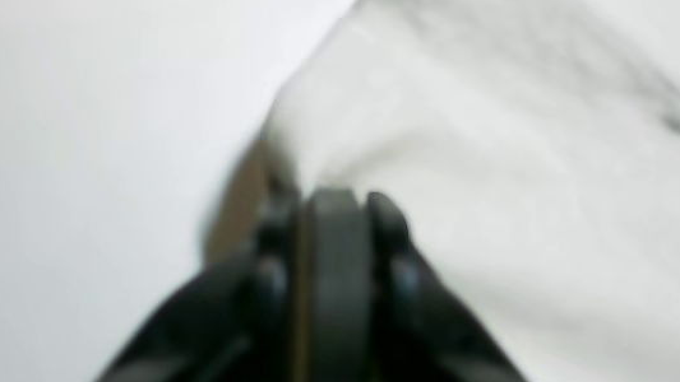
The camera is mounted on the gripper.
The t-shirt at <633, 261> sits 0.160 m from the camera.
The camera sees the spot at pixel <175, 201> at a depth of 0.145 m.
The spot at pixel <426, 212> appears at a camera distance of 0.150 m.
The depth of the spot at pixel <304, 129> is 0.153 m.
The range from the camera to the spot at pixel <147, 40> is 0.154 m.
Measured point to point, the t-shirt at <633, 261> and the spot at pixel <33, 236> are 0.131 m apart.
